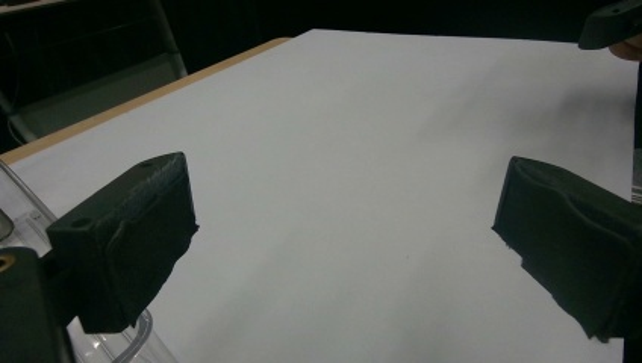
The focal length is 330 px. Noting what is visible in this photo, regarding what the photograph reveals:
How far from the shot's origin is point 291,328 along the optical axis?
171 mm

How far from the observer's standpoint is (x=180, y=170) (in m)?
0.088

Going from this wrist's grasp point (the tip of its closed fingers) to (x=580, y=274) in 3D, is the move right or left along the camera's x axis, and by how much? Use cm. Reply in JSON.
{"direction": "right", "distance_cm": 4.5}

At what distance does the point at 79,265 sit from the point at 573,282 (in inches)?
3.94

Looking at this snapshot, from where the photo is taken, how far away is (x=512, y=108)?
32.8cm

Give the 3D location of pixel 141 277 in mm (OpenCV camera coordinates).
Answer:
(-39, 21, 71)

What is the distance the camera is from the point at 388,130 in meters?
0.319

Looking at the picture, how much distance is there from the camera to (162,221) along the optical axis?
7.9 cm

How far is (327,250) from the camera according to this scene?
21.0 centimetres

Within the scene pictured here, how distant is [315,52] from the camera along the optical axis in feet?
1.764

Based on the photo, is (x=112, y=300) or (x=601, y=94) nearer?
(x=112, y=300)

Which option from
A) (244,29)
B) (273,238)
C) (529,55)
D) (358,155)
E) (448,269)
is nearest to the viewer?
(448,269)

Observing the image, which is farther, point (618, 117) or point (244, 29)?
point (244, 29)

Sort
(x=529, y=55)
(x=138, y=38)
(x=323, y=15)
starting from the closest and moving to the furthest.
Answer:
(x=529, y=55) < (x=323, y=15) < (x=138, y=38)

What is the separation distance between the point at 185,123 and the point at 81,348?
263 mm

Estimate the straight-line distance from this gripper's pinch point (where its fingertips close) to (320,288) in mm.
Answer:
98

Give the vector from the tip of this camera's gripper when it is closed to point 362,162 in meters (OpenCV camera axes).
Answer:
(0.026, -0.018, 0.170)

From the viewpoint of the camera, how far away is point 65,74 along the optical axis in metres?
1.609

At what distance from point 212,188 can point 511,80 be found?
0.347 m

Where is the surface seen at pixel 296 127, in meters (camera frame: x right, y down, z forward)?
(-0.026, -0.056, 0.342)

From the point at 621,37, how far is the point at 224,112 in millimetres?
355

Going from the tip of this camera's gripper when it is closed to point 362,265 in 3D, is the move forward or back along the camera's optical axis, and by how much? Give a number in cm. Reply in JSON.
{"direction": "forward", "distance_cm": 8.7}

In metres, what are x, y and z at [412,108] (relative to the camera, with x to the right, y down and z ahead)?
(0.098, -0.079, 0.351)

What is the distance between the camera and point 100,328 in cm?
6.6

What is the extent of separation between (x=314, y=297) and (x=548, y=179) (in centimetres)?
13.9

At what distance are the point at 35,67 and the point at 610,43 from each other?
2021mm

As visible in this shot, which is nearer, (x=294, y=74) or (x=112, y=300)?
(x=112, y=300)
